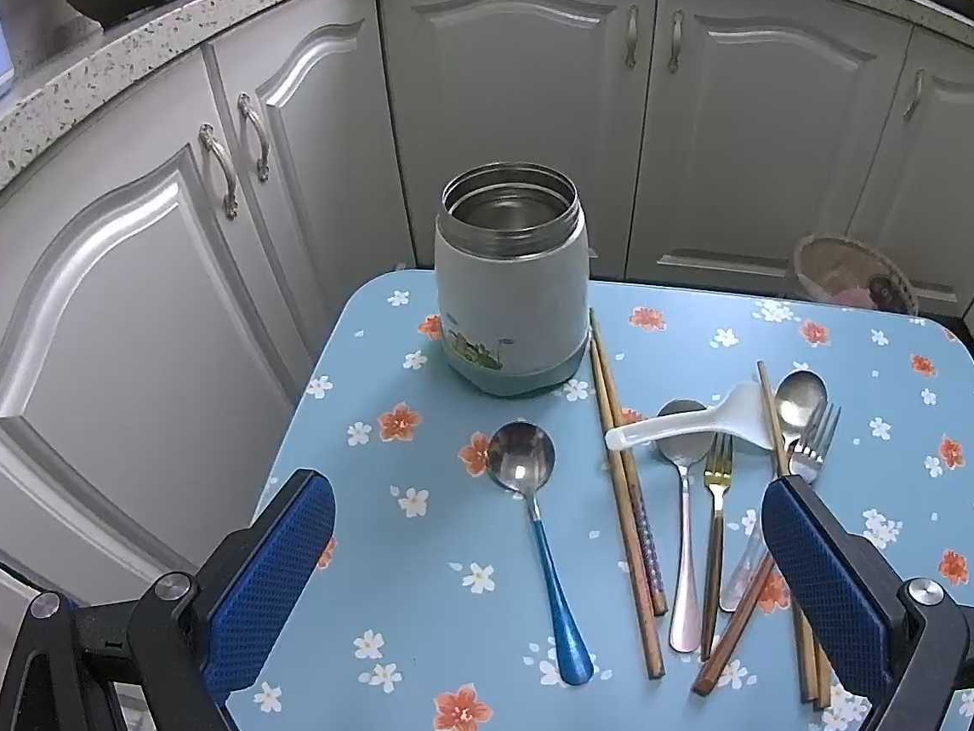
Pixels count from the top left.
The jar measures 9 cm across.
Lengthwise, the jar comes in at around 15 cm.
The gold fork sits 32 cm from the camera.
